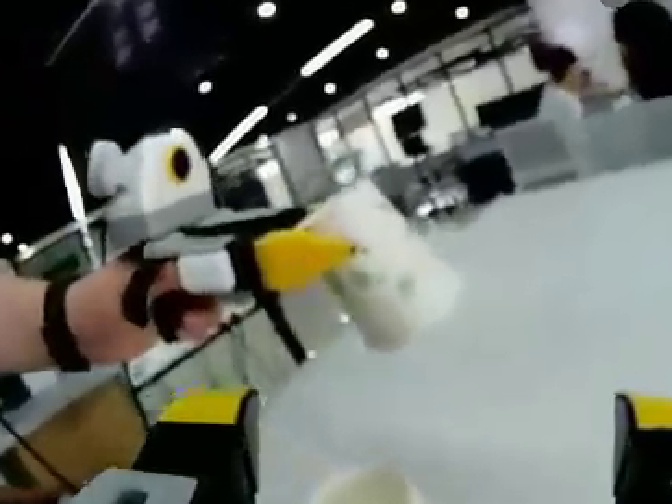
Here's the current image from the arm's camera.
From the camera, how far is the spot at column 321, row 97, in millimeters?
Roughly 5963 mm.
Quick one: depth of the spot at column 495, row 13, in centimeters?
Roughly 455.1 cm.
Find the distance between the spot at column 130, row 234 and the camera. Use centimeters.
It's about 23.7 cm away.
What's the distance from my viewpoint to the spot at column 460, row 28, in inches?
Roughly 195.1 in from the viewpoint.
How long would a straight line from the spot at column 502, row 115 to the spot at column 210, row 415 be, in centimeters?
It's about 554.6 cm.
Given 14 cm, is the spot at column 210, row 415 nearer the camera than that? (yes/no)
Yes
